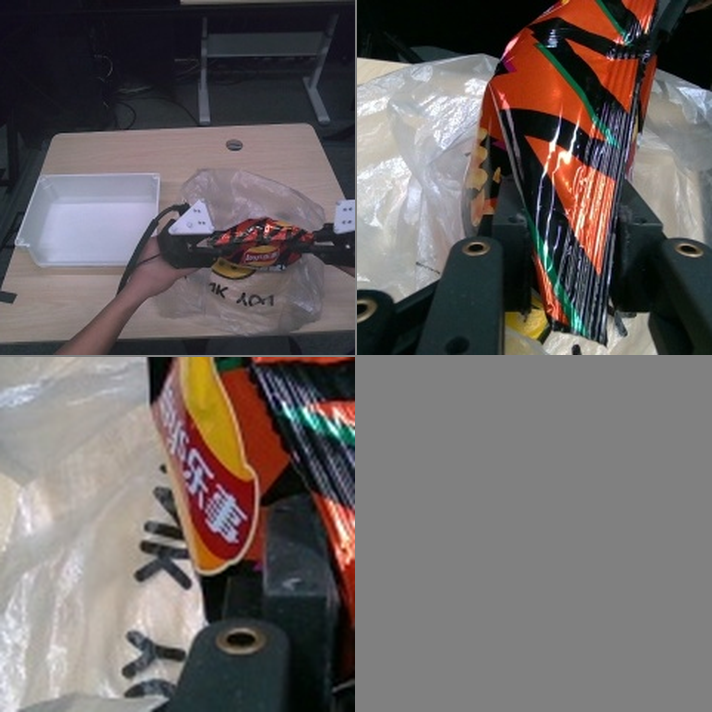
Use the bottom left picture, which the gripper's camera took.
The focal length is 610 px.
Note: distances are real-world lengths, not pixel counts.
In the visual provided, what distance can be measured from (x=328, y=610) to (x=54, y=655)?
214 millimetres

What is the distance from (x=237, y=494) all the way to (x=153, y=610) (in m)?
0.177

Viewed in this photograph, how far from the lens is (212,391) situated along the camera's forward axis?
11.0 centimetres

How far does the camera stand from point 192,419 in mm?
124

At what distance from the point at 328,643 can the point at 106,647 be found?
205 millimetres

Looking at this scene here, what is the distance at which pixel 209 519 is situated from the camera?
0.125 m

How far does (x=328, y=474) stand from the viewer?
84 millimetres

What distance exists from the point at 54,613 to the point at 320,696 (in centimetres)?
22.1

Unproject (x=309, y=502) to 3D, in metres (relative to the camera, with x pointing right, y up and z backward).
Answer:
(0.020, 0.005, -0.090)

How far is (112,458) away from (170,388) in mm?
189

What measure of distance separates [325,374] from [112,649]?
0.675 ft

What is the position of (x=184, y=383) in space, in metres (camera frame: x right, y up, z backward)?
(0.002, 0.032, -0.126)

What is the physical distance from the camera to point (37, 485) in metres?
0.324

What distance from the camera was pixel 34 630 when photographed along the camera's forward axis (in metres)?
0.282

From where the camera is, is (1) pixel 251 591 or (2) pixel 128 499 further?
(2) pixel 128 499

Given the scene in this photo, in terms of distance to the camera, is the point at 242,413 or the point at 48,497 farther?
the point at 48,497

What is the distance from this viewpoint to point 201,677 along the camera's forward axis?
0.224 ft

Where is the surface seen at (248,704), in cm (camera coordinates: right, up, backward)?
(0.7, -1.7, -6.2)

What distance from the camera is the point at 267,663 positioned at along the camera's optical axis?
0.069m

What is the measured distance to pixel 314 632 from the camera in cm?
7.8
